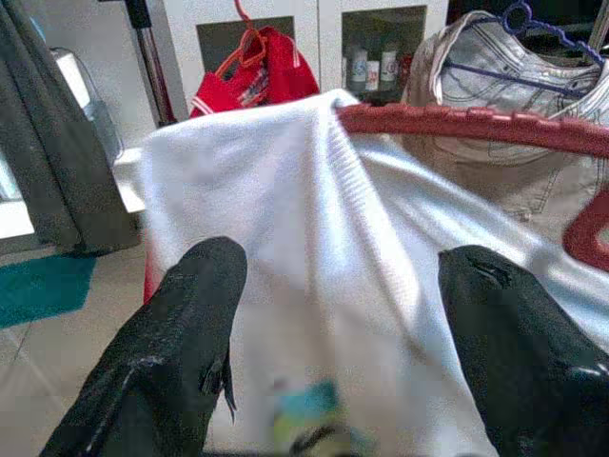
[INFO] front-most of the spot at pixel (545, 304), the spot at pixel (169, 209): spot at pixel (545, 304)
[INFO] the spot at pixel (179, 151) camera distance (millimeters): 141
[INFO] the spot at pixel (364, 291) depth (millimeters): 120
